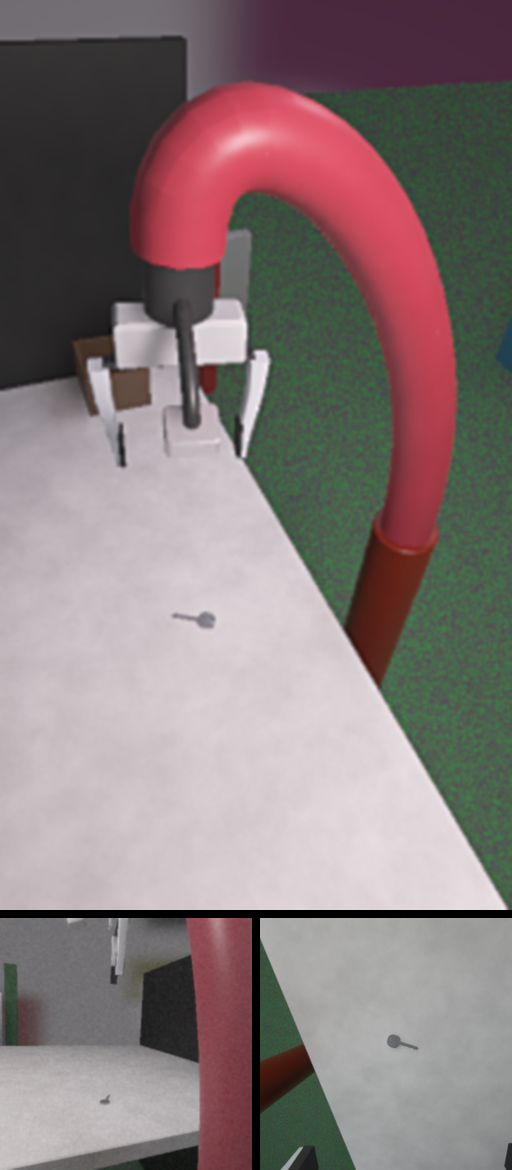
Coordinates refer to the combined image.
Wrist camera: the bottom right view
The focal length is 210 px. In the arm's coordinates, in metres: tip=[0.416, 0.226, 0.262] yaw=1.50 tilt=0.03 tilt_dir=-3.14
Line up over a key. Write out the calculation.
Key: at (397, 1042)
Spot straight below the gripper: (410, 1050)
Offset right in the image ≈ -0.021 m
Offset up in the image ≈ 0.014 m
Image right, in the arm's axes = (cos(yaw), sin(yaw)) = (cos(1.50), sin(1.50)) = (0.071, 0.997)
Image up, in the arm's axes = (-sin(yaw), cos(yaw)) = (-0.997, 0.071)
Move = offset right · image right + offset up · image up = -0.021 · (0.071, 0.997) + 0.014 · (-0.997, 0.071) = (-0.015, -0.020) m
New position = tip + move = (0.416, 0.226) + (-0.015, -0.020) = (0.401, 0.206) m
Distance to move = √((-0.015)² + (-0.020)²) = 0.025 m
Lined up before the move (within 0.02 m)? 0.025 ≥ 0.02, so no
